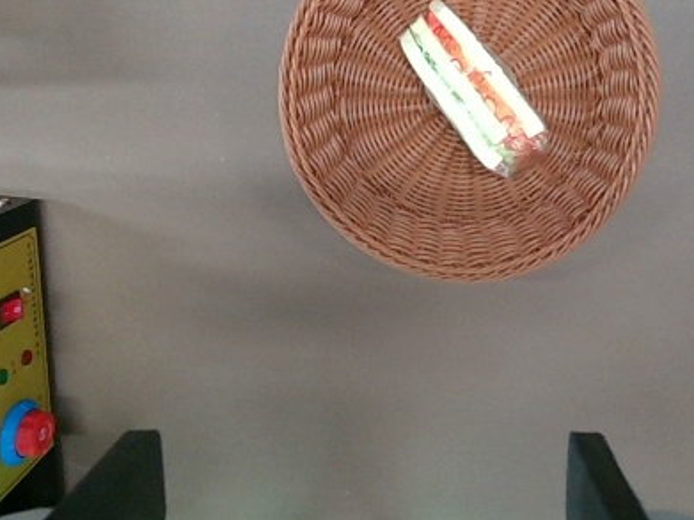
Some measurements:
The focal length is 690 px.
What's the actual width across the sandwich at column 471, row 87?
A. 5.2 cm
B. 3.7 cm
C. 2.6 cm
A
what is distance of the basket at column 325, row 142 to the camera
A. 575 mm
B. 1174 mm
A
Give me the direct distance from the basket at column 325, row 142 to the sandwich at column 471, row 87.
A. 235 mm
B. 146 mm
B
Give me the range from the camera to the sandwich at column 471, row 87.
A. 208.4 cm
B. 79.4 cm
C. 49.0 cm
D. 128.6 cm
C
